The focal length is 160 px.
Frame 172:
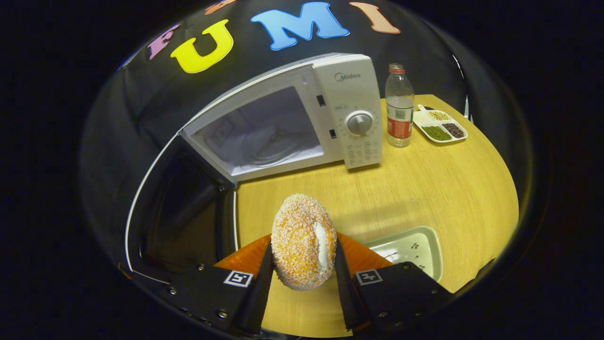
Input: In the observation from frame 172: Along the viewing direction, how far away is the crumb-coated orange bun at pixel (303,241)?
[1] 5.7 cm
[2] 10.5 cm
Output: 2
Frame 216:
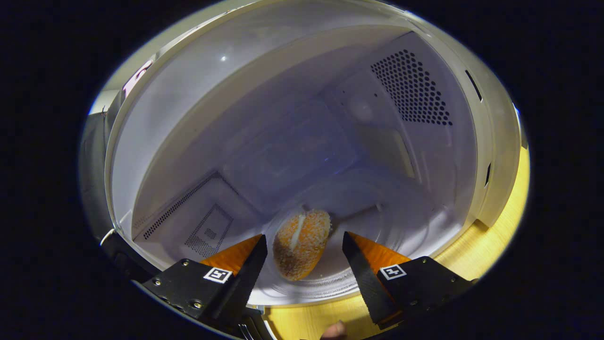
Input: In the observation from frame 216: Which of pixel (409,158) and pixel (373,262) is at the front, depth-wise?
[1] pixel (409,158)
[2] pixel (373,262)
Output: 2
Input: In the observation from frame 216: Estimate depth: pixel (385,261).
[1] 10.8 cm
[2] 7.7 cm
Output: 2
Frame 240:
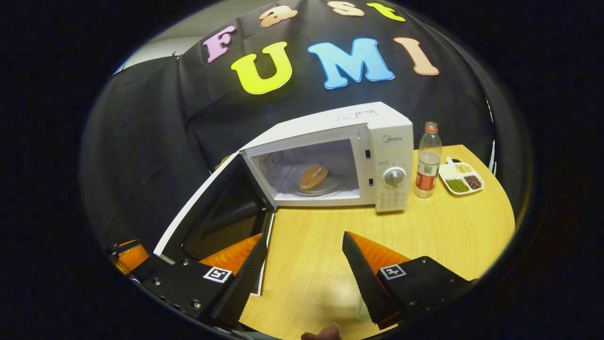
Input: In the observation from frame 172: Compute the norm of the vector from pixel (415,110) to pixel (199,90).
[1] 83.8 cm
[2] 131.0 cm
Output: 1
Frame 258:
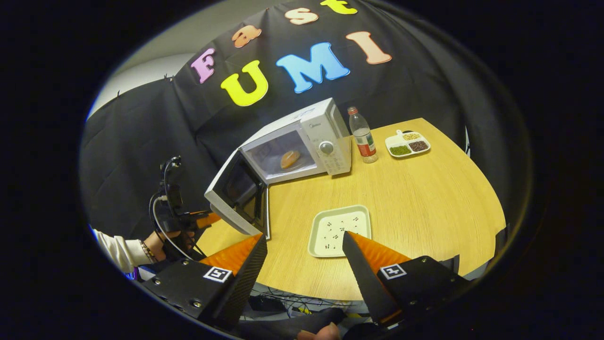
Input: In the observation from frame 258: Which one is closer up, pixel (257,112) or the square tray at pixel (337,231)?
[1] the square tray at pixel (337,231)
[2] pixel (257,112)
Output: 1
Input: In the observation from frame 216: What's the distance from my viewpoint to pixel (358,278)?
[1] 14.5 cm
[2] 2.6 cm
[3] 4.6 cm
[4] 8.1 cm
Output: 4
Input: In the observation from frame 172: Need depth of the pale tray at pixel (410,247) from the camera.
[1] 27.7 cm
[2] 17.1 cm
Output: 2
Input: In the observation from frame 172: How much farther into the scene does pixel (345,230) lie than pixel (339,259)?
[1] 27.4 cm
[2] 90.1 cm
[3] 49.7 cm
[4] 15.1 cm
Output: 4
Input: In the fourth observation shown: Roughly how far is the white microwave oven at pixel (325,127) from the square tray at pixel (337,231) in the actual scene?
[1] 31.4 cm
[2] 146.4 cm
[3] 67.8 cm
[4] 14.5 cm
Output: 1
